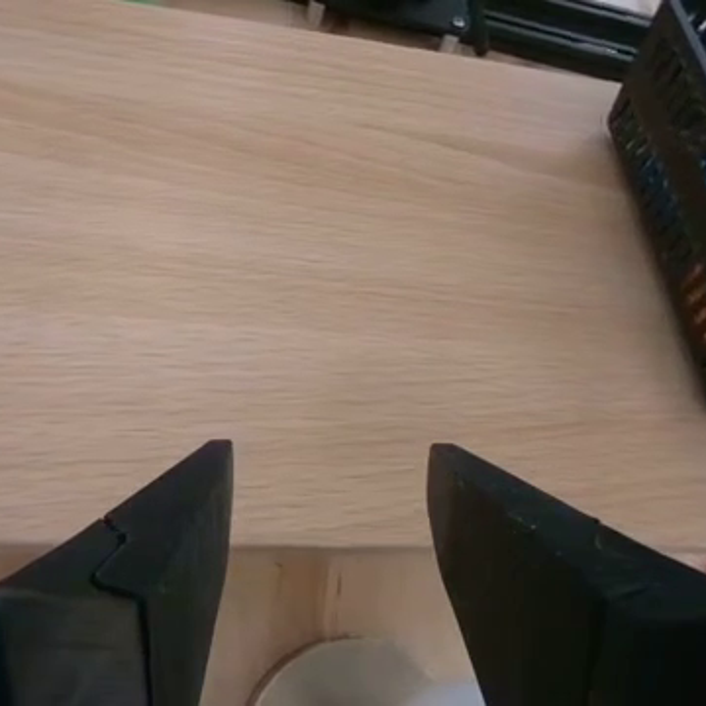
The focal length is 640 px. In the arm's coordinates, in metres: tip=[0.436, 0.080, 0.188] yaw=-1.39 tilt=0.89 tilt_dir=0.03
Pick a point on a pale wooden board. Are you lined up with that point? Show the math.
Pale wooden board: at (102, 248)
Going straight down, the gripper lands at: (284, 541)
Gap right in the picture ≈ -0.054 m
Gap up in the picture ≈ 0.081 m
Picture right, in the arm's axes = (cos(yaw), sin(yaw)) = (cos(-1.39), sin(-1.39)) = (0.180, -0.984)
Picture up, in the arm's axes = (-sin(yaw), cos(yaw)) = (0.984, 0.180)
Move = gap right × picture right + gap up × picture up = -0.054 × (0.180, -0.984) + 0.081 × (0.984, 0.180) = (0.070, 0.068) m
Goal = tip + move = (0.436, 0.080) + (0.070, 0.068) = (0.506, 0.148) m
Distance to move = √(0.070² + 0.068²) = 0.098 m
Lined up (within 0.02 m)? 0.098 ≥ 0.02, so no
